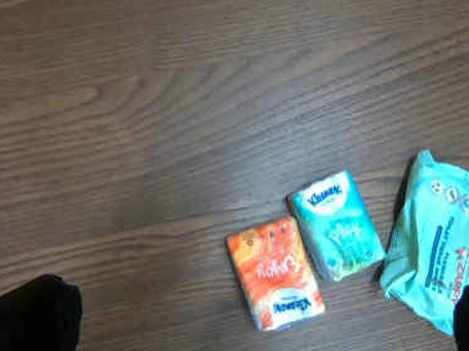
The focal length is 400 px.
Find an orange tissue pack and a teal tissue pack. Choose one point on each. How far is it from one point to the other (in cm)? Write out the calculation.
Orange tissue pack: pixel (267, 249), depth: about 29.3 cm
Teal tissue pack: pixel (328, 206), depth: about 30.3 cm
Offset across the image: about 5.5 cm
Depth offset = 30.3 - 29.3 = 1.0 cm
Straight-line distance = sqrt(offset across the image^2 + depth offset^2) = sqrt(5.5^2 + 1.0^2) = 5.6 cm
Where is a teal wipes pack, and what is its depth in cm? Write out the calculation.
Location: (441, 231)
Edge pixels: (412, 309), (461, 169)
Apparent size = sqrt((461 - 412)^2 + (309 - 169)^2) = 148 px
True size: about 11.9 cm
Distance = focal length * true size / apparent size = 400 * 11.9 / 148 = 32.2 cm
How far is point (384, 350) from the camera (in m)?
0.319
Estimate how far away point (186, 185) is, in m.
0.325
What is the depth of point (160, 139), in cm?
32.9
